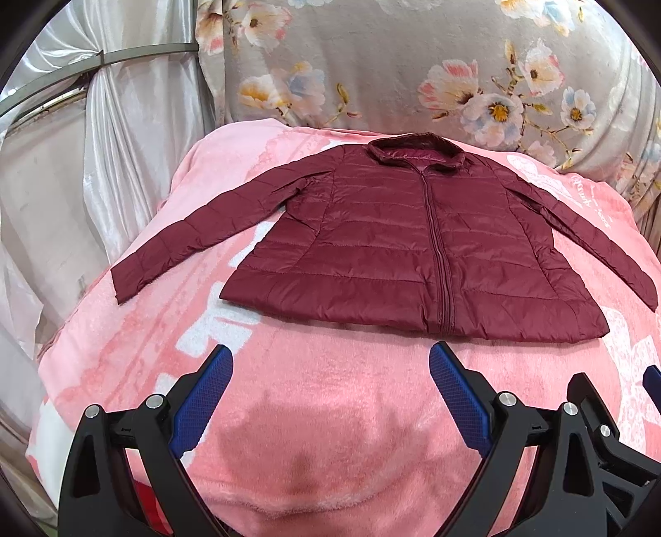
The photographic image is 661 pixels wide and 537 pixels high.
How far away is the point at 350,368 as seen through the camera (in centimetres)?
23.4

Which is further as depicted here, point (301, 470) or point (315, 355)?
point (315, 355)

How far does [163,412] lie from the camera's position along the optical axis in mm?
61

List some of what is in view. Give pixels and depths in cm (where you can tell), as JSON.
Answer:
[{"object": "maroon quilted zip jacket", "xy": [388, 244], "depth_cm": 32.2}, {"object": "pink blanket", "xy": [331, 413], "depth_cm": 20.4}, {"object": "grey floral cloth", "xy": [413, 62]}]

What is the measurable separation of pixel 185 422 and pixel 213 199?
517 mm

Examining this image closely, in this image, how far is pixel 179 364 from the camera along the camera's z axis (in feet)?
0.783

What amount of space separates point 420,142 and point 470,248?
398mm

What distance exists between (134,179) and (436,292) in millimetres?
652

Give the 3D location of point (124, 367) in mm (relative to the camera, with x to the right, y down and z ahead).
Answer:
(-265, 115, 231)

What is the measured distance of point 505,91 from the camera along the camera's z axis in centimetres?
44.9

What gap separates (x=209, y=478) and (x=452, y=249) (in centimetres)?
38.0

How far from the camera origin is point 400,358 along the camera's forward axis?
236 mm

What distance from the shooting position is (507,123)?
20.81 inches

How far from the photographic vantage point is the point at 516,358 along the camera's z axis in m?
0.215

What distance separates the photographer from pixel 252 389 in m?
0.223

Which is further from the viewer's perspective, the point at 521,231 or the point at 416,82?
the point at 416,82

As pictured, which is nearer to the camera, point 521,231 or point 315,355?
point 315,355

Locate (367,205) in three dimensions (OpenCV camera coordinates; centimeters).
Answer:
(5.9, -12.0, 41.0)
